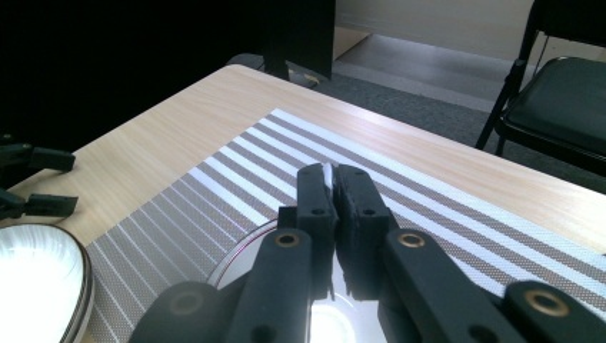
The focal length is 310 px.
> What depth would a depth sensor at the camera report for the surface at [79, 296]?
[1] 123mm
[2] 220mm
[2] 220mm
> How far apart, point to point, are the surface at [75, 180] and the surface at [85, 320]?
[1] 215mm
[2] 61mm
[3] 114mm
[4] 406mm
[1] 215mm
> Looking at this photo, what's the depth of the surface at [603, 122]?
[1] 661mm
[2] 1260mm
[1] 661mm
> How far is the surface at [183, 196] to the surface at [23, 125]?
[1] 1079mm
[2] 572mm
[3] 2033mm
[1] 1079mm
